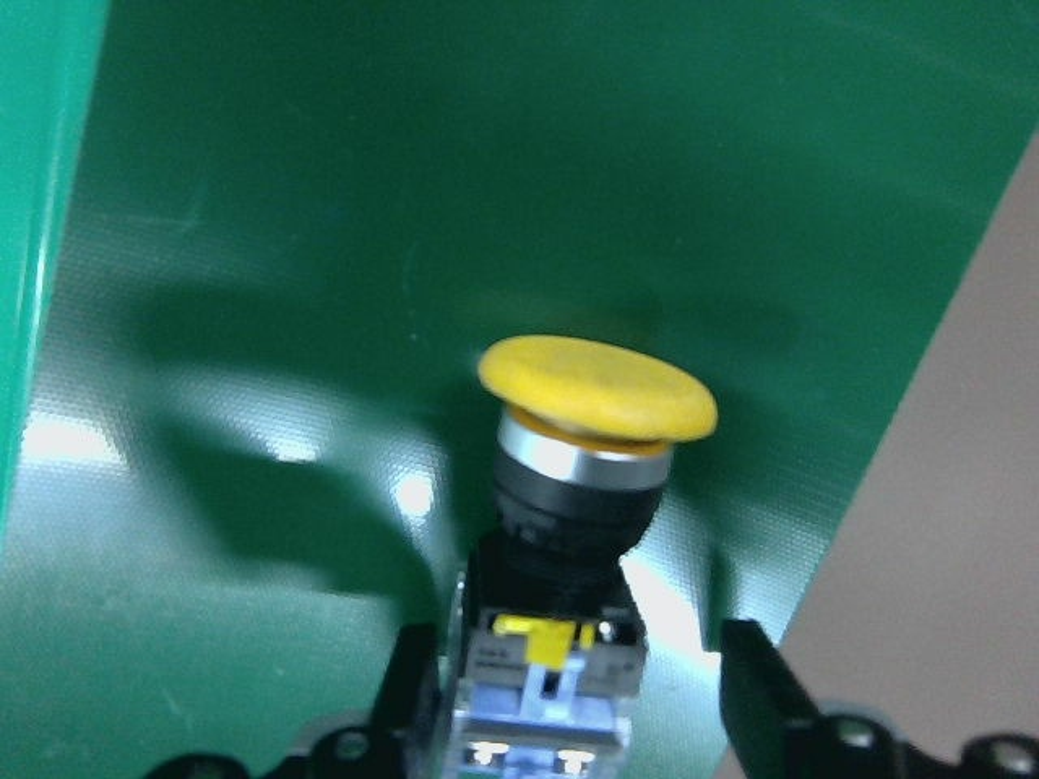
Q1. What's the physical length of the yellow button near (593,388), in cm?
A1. 4.0 cm

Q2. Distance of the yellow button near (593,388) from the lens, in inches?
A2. 4.5 in

